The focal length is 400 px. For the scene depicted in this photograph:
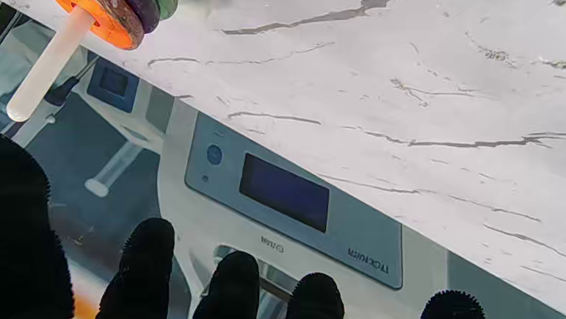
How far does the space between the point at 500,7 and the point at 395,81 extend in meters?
0.06

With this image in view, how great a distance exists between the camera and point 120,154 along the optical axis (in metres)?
0.57

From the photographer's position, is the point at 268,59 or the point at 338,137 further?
the point at 338,137

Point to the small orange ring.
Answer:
[89, 3]

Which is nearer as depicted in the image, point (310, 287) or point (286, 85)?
point (310, 287)

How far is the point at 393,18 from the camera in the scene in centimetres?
14.7

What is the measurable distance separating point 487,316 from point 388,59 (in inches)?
18.60

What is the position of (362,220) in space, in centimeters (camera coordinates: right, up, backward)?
(10.2, -8.2, -56.6)

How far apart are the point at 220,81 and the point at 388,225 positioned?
361 millimetres

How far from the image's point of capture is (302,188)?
577mm

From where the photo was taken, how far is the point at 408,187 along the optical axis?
0.28 m

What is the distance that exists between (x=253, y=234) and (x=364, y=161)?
30.0 cm

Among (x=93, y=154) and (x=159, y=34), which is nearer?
(x=159, y=34)

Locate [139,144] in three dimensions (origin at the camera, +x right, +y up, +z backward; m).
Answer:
(-0.215, 0.023, -0.577)

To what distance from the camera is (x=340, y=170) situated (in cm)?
32.3

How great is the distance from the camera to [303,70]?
21.2 cm

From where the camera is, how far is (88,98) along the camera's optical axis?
59.9 cm

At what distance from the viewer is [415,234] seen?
563mm
